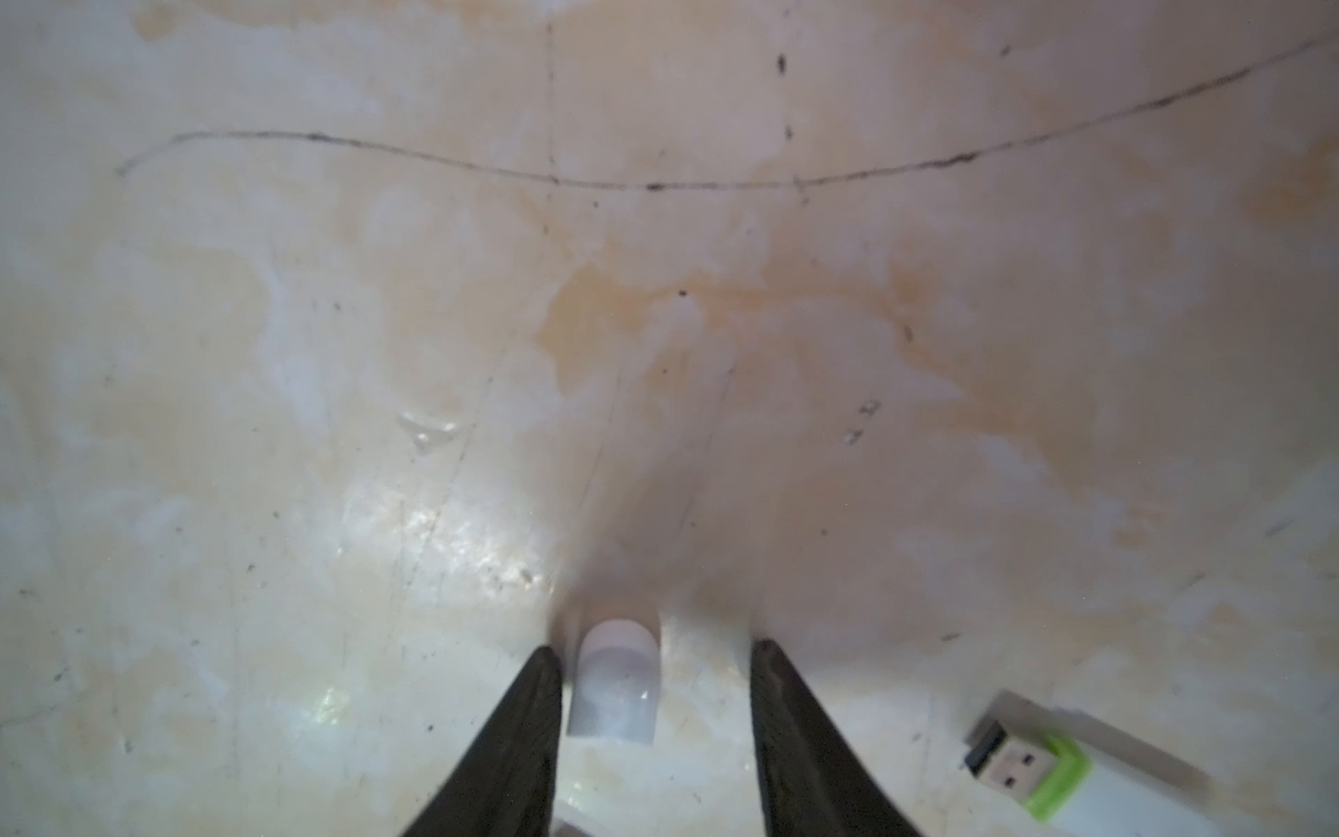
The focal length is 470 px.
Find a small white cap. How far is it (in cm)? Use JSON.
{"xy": [616, 684], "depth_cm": 8.7}
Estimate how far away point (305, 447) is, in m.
0.086
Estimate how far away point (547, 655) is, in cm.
9.2
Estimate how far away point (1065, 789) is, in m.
0.093
